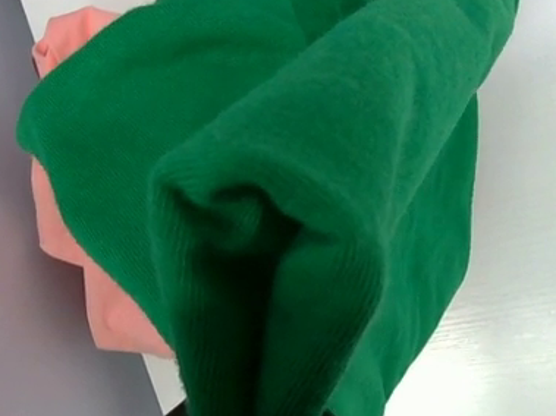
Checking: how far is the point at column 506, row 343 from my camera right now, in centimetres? Approximately 37.1 cm.
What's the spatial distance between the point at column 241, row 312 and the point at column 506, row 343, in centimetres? Approximately 33.8 cm.
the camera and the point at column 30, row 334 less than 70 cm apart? Yep.
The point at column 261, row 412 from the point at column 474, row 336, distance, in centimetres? Approximately 33.2 cm.
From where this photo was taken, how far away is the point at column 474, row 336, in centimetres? Approximately 37.8 cm.
